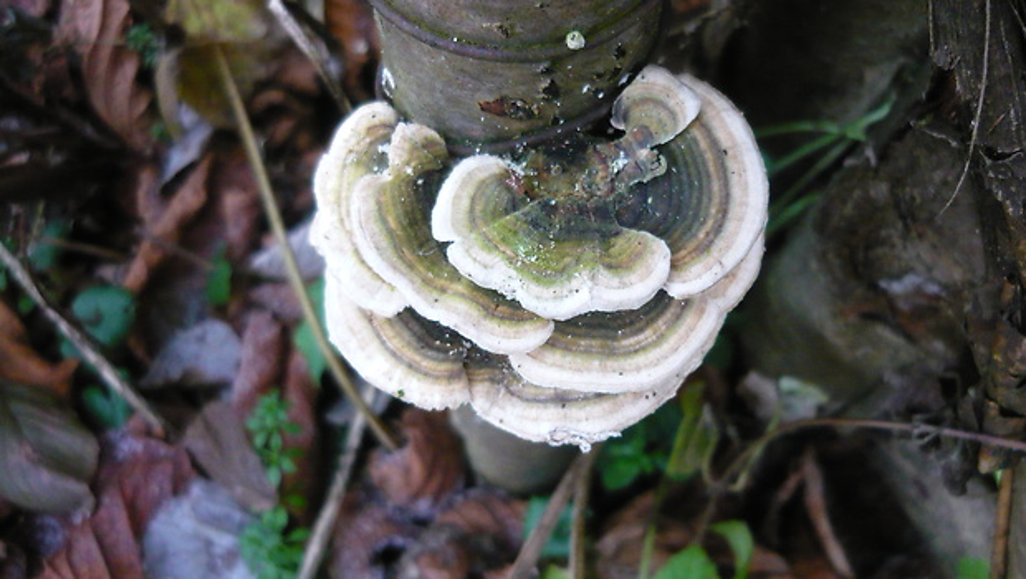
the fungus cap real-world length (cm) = 9.3
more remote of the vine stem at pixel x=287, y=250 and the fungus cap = vine stem
